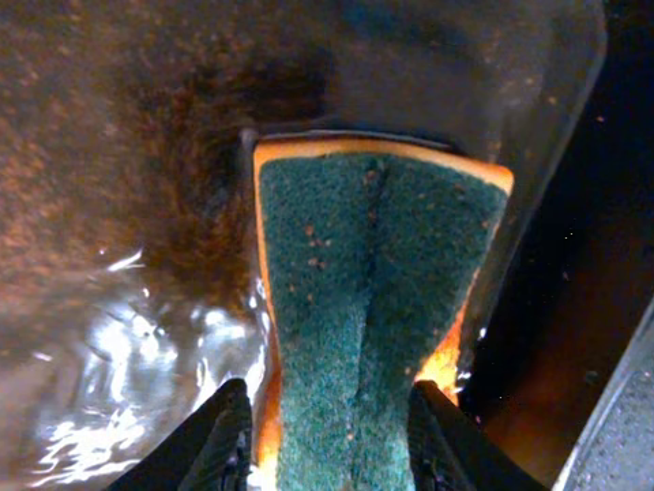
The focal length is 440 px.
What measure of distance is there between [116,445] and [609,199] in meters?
0.153

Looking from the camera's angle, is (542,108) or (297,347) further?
(542,108)

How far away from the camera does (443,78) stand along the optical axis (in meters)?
0.106

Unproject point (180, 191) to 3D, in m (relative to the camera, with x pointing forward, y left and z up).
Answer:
(0.103, 0.034, 0.013)

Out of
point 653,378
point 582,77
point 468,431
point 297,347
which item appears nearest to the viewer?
point 468,431

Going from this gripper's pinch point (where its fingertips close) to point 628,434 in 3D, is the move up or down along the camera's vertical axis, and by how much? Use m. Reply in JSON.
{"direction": "down", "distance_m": 0.032}

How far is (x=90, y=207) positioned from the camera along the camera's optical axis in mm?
101

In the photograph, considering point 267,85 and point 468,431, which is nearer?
point 468,431

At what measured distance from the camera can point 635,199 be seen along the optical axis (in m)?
0.119

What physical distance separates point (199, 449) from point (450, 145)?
88mm

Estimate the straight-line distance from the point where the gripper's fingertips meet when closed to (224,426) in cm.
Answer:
2.5

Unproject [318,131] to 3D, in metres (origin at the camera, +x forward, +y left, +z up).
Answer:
(0.105, 0.002, 0.027)

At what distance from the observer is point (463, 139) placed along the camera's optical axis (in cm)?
11.2

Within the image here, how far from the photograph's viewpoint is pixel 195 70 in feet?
0.316

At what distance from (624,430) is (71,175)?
0.187 m

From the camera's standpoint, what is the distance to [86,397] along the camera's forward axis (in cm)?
11.5

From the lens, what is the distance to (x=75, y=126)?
0.097 meters

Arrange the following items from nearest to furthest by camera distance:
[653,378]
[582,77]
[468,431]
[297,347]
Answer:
[468,431] < [297,347] < [582,77] < [653,378]

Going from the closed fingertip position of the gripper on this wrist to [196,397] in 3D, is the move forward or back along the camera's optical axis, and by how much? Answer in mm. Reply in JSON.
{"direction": "forward", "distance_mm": 24}

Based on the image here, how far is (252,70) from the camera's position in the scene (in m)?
0.098

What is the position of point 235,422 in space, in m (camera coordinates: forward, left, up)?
(0.086, 0.018, -0.034)

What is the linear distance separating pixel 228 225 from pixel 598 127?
103mm

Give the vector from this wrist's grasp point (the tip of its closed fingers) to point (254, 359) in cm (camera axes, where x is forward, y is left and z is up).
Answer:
(2.1, 1.8, 0.4)

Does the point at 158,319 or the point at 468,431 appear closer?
the point at 468,431

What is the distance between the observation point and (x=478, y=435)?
0.068 meters

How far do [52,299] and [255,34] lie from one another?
0.259ft

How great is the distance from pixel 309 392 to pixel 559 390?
8.3cm
